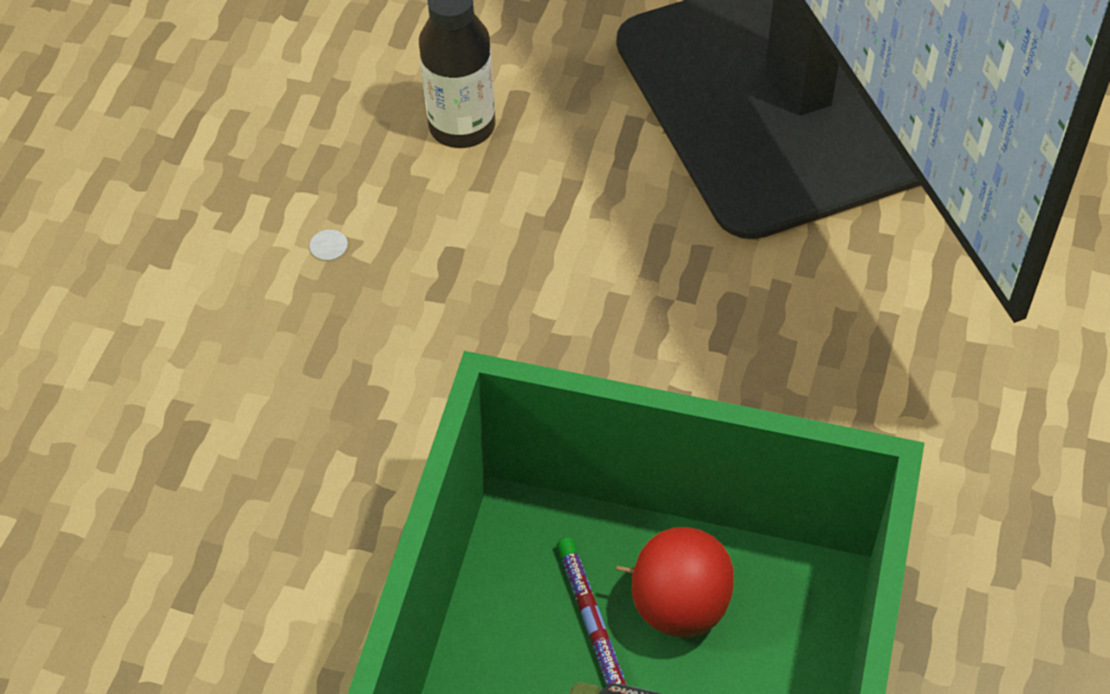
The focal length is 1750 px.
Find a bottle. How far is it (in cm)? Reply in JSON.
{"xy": [457, 75], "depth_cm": 116.7}
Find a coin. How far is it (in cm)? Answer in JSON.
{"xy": [329, 245], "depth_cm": 118.0}
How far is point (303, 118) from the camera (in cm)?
124.8
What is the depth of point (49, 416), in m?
1.110
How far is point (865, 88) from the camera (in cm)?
108.0
